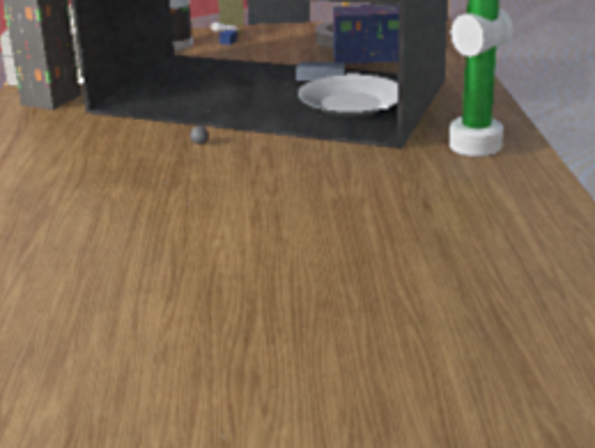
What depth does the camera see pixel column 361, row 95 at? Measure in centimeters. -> 138 centimetres
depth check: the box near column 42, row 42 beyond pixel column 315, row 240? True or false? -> true
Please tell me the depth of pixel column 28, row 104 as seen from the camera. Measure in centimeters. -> 141 centimetres
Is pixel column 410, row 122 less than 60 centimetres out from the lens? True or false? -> false
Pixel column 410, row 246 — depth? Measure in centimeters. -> 98 centimetres
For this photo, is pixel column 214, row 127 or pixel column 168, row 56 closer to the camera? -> pixel column 214, row 127
